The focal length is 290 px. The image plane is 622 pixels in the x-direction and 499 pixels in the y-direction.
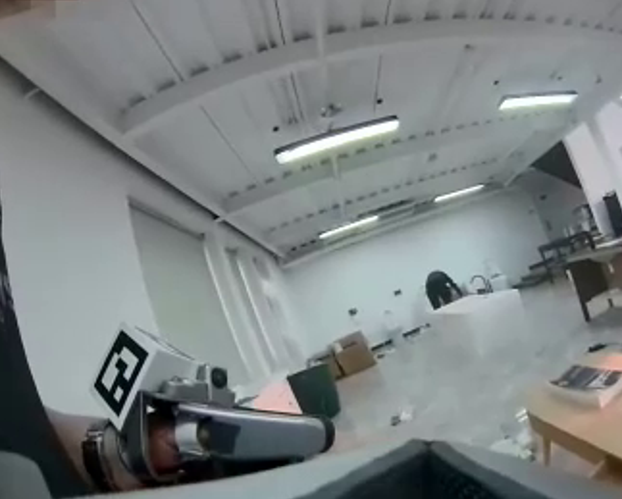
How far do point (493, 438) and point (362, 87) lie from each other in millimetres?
3044

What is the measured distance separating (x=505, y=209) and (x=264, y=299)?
448.4 cm

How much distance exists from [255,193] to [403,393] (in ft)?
9.929

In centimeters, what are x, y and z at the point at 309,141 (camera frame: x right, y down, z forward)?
(-5.1, -97.8, 274.0)

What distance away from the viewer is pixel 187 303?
296.4 centimetres

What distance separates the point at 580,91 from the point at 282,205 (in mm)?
4855

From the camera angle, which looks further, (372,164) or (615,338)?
(372,164)

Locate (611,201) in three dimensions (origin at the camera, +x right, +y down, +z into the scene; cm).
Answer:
(492.9, -110.9, 325.0)

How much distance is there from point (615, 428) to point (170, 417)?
992 millimetres

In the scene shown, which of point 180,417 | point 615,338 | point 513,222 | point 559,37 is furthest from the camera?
point 513,222

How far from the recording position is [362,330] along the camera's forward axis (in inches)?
190.19

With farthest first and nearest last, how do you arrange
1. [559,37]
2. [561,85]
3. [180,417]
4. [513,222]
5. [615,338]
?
[513,222] > [561,85] > [559,37] > [615,338] > [180,417]

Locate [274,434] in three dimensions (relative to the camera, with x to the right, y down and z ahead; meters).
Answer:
(-0.031, 0.117, 0.177)

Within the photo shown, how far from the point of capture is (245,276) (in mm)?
4567

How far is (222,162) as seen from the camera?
3226 millimetres

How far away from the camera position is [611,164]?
9.618 feet

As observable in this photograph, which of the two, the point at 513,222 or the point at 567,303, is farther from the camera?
the point at 513,222

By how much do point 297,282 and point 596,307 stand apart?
4.591 meters

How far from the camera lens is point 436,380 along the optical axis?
2.716m

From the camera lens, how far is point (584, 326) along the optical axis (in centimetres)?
194.0

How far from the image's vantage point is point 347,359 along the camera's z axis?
16.150 feet

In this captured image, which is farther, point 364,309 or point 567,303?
point 364,309

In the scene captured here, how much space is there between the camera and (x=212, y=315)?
3300 millimetres
